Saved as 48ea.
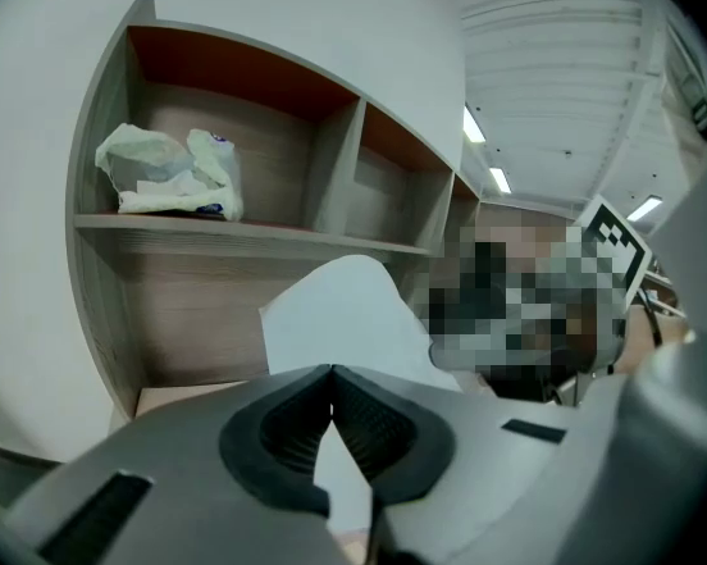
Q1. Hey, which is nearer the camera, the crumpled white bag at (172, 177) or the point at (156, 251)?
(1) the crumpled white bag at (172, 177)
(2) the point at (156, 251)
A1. 1

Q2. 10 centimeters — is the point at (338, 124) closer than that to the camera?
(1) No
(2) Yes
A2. 1

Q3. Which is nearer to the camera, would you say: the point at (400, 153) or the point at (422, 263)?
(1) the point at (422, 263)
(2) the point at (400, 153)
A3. 2

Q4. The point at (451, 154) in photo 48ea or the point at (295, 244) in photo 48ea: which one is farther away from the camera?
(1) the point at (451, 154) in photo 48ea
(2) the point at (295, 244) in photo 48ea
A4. 1

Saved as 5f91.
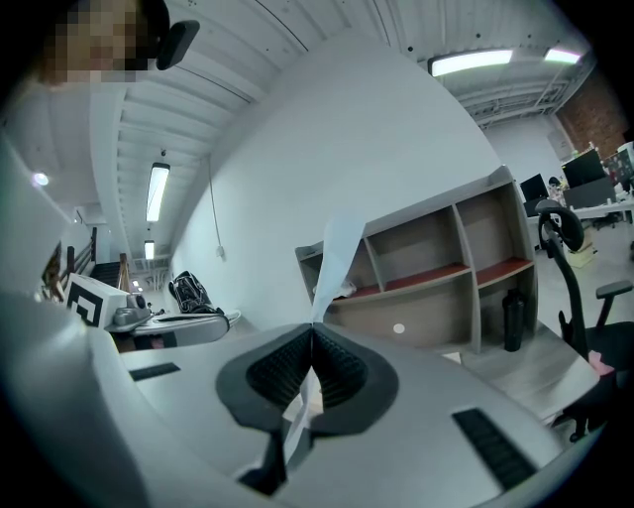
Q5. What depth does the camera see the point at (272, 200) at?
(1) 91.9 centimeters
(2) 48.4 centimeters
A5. 1

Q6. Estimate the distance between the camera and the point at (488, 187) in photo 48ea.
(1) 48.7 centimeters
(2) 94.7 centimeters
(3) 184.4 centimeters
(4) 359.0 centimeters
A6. 4

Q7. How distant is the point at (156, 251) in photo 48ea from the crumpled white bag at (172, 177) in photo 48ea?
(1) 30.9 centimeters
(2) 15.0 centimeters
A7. 2

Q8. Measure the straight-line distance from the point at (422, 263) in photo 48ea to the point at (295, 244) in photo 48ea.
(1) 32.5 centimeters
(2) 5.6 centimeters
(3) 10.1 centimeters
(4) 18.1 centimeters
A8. 1

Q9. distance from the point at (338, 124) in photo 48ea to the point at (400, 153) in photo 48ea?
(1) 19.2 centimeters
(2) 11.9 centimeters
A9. 1

